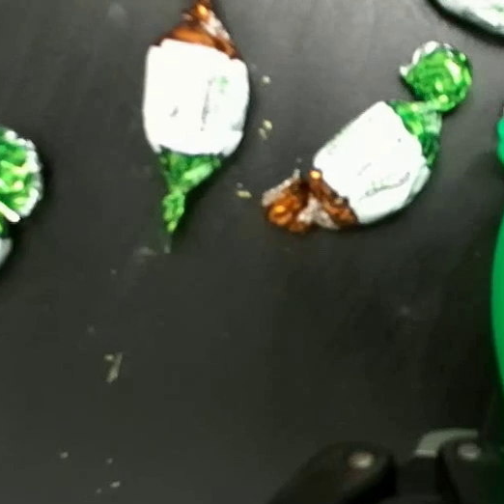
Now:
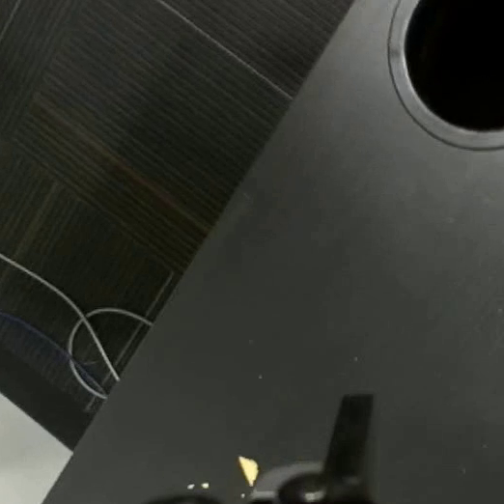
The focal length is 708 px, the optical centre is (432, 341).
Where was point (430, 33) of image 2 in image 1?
out of view
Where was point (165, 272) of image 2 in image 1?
out of view
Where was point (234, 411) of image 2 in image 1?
out of view
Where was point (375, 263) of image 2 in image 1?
out of view
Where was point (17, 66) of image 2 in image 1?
out of view
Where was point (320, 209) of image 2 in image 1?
out of view
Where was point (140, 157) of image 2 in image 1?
out of view
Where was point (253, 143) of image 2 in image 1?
out of view
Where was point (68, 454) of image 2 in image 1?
out of view
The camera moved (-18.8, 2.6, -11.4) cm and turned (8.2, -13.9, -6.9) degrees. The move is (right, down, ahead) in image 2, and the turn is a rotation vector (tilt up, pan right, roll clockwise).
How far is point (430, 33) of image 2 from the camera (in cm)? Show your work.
Match in image 1: out of view, so can't triangulate
Depth by eye ~ 32.5 cm
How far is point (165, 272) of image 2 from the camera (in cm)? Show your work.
Match in image 1: out of view, so can't triangulate
Depth by eye ~ 117.3 cm
